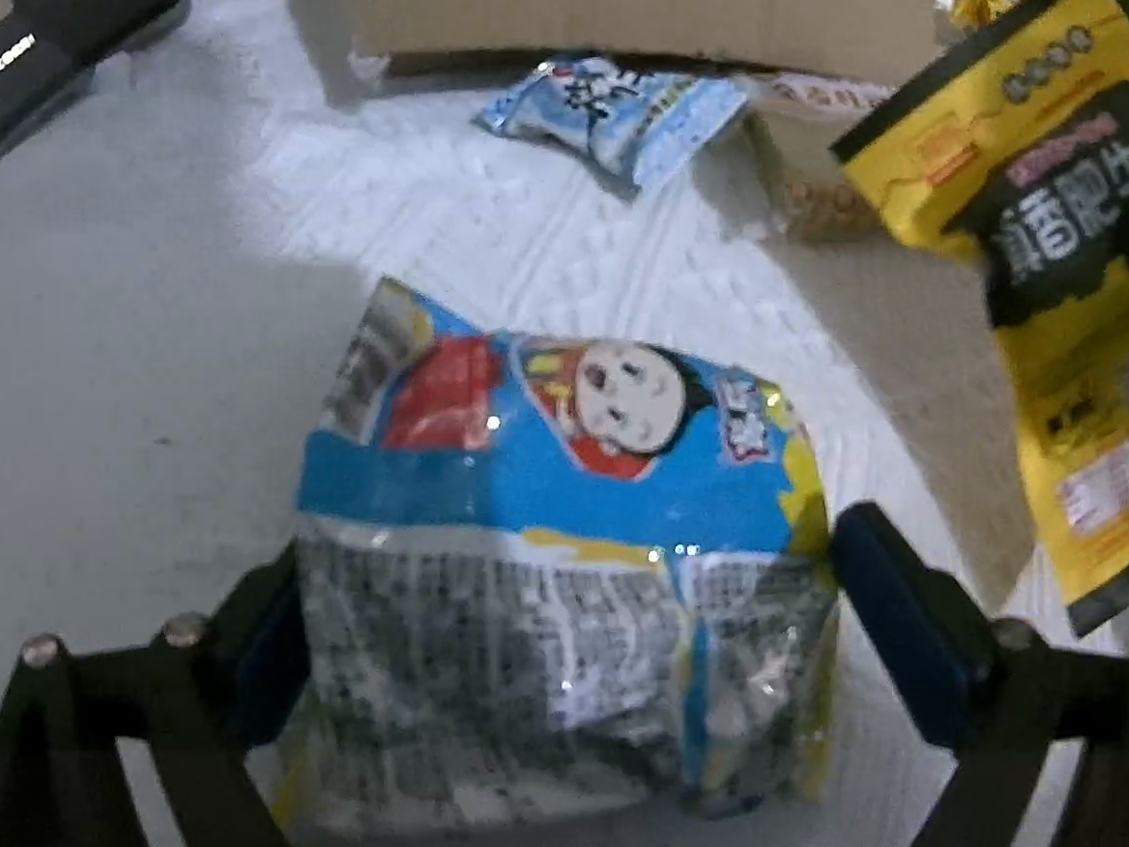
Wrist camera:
Input: In standard image coordinates, where y grows downward, which of the light-blue snack pack or the cartoon child has the smaller y value?
Output: the light-blue snack pack
Input: If both were identical tools, which would look smaller to this wrist camera, the cartoon child or the light-blue snack pack?
Output: the light-blue snack pack
Input: Suppose someone stood far beyond both objects, looking straight back toward the camera. Which would be nearer to them, the light-blue snack pack or the cartoon child?
Output: the light-blue snack pack
